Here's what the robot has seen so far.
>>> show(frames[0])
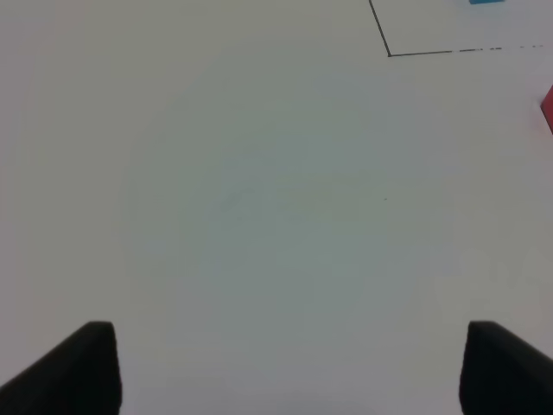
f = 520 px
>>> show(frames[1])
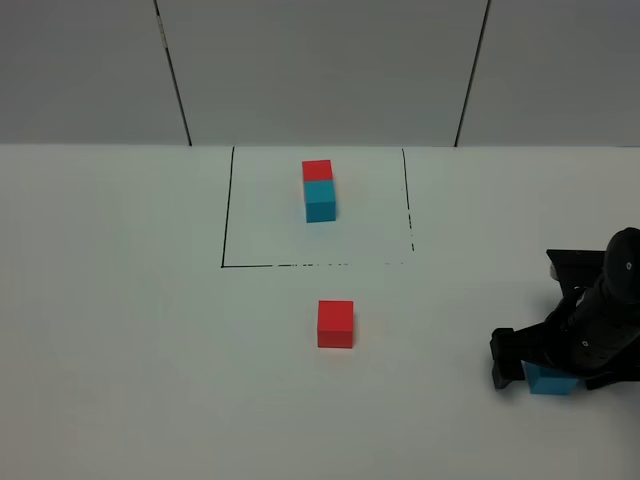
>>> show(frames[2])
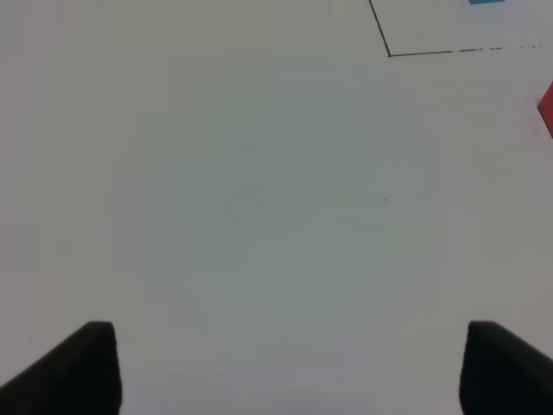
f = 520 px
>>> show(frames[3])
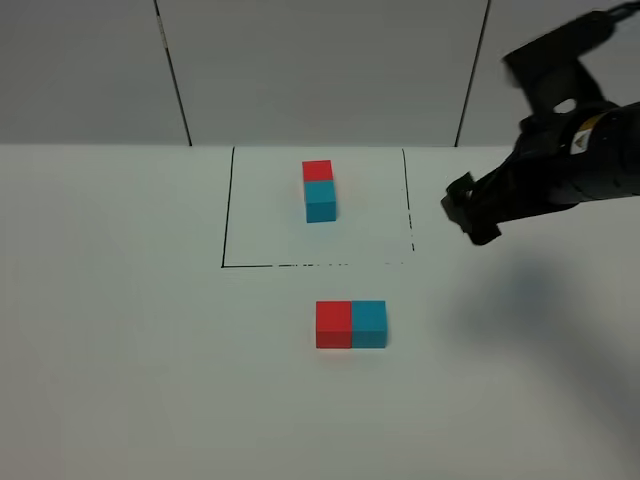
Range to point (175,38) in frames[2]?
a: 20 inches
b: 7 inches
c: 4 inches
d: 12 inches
a: 20 inches
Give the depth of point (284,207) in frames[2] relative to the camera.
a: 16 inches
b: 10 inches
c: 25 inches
a: 16 inches
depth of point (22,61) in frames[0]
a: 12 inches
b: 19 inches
b: 19 inches
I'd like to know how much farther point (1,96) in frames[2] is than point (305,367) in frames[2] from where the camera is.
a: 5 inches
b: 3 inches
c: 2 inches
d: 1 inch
a: 5 inches
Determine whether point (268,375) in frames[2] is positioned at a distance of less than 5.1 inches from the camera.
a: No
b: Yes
a: No
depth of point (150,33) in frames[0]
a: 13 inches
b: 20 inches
b: 20 inches
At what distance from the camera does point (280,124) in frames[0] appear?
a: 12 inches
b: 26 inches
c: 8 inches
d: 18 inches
d: 18 inches
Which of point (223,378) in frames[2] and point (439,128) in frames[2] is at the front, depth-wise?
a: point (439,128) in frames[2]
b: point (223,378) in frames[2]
b: point (223,378) in frames[2]
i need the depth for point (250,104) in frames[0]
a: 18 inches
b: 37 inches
a: 18 inches
